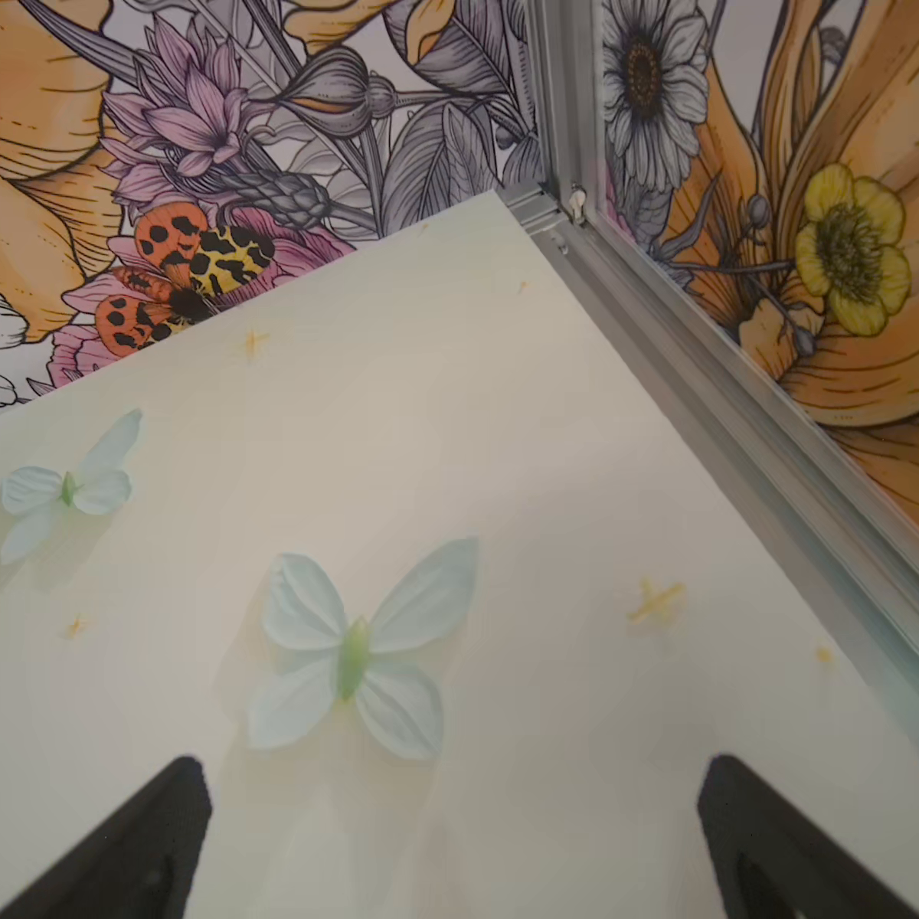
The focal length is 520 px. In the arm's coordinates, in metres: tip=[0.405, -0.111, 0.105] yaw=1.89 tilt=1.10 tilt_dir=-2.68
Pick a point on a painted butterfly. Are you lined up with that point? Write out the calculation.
Painted butterfly: at (352, 653)
Spot straight below the gripper: (539, 810)
Gap right in the image ~ -0.075 m
Gap up in the image ~ 0.053 m
Image right, in the arm's axes = (cos(yaw), sin(yaw)) = (cos(1.89), sin(1.89)) = (-0.314, 0.949)
Image up, in the arm's axes = (-sin(yaw), cos(yaw)) = (-0.949, -0.314)
Move = gap right * image right + gap up * image up = -0.075 * (-0.314, 0.949) + 0.053 * (-0.949, -0.314) = (-0.027, -0.088) m
Goal = tip + move = (0.405, -0.111) + (-0.027, -0.088) = (0.378, -0.199) m
Distance to move = sqrt((-0.027)**2 + (-0.088)**2) = 0.092 m
Lined up (within 0.02 m)? 0.092 >= 0.02, so no
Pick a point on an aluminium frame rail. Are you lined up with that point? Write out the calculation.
Aluminium frame rail: at (844, 517)
Spot straight below the gripper: (539, 810)
Gap right in the image ~ 0.138 m
Gap up in the image ~ 0.101 m
Image right, in the arm's axes = (cos(yaw), sin(yaw)) = (cos(1.89), sin(1.89)) = (-0.314, 0.949)
Image up, in the arm's axes = (-sin(yaw), cos(yaw)) = (-0.949, -0.314)
Move = gap right * image right + gap up * image up = 0.138 * (-0.314, 0.949) + 0.101 * (-0.949, -0.314) = (-0.139, 0.099) m
Goal = tip + move = (0.405, -0.111) + (-0.139, 0.099) = (0.266, -0.012) m
Distance to move = sqrt((-0.139)**2 + 0.099**2) = 0.171 m
Lined up (within 0.02 m)? 0.171 >= 0.02, so no
